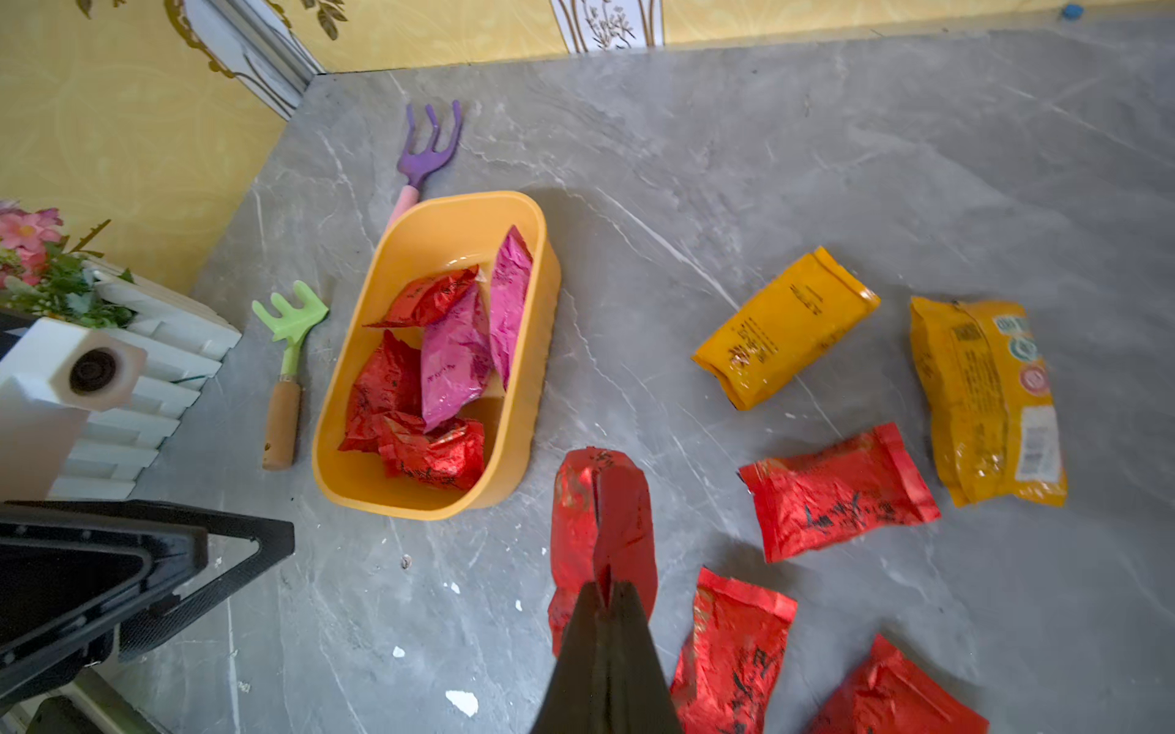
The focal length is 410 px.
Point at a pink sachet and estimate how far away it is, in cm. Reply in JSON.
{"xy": [511, 263], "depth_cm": 33.2}
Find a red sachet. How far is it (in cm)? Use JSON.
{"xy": [854, 487], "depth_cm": 23.4}
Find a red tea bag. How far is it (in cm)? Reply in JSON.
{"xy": [887, 699], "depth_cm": 20.8}
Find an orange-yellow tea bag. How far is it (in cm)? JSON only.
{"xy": [797, 317], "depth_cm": 27.0}
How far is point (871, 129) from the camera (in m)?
0.344
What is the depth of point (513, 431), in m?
0.289
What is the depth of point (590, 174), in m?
0.412
